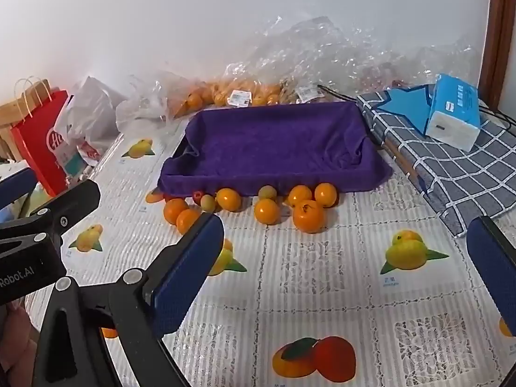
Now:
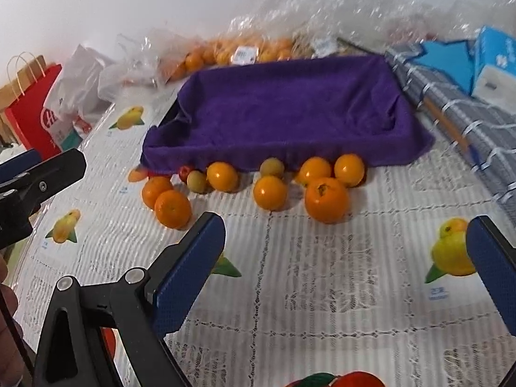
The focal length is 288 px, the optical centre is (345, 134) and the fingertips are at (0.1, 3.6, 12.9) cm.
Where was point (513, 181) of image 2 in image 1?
[449, 201]
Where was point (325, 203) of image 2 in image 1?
[307, 218]
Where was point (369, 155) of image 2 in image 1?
[340, 184]
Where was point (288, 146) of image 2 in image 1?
[279, 177]
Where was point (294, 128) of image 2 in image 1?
[283, 163]
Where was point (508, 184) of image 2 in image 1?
[445, 204]
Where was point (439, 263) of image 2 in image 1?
[390, 261]
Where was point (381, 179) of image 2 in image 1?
[350, 201]
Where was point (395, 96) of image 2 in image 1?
[361, 138]
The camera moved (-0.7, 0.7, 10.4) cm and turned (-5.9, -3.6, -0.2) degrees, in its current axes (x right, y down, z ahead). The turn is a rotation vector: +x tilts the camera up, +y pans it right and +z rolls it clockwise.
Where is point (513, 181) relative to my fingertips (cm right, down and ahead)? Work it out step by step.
Same point in image 1: (449, 201)
Lens distortion: too large to triangulate
Estimated depth ≈ 24.2 cm
Right of the camera ≈ 16.3 cm
Down from the camera ≈ 4.5 cm
Offset = (right, down, depth) - fingertips = (16.3, 4.5, 24.2) - (0.1, 3.6, 12.9) = (16.2, 0.9, 11.3) cm
Is that point where the fingertips would close? no
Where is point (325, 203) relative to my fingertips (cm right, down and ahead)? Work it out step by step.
Same point in image 1: (307, 218)
Lens distortion: too large to triangulate
Estimated depth ≈ 25.0 cm
Right of the camera = (x - centre x) · depth / focal length = (325 - 345) · 25.0 / 288 = -1.7 cm
Down from the camera = (y - centre y) · depth / focal length = (203 - 134) · 25.0 / 288 = 6.0 cm
Offset = (right, down, depth) - fingertips = (-1.7, 6.0, 25.0) - (0.1, 3.6, 12.9) = (-1.8, 2.4, 12.1) cm
Is that point where the fingertips would close? no
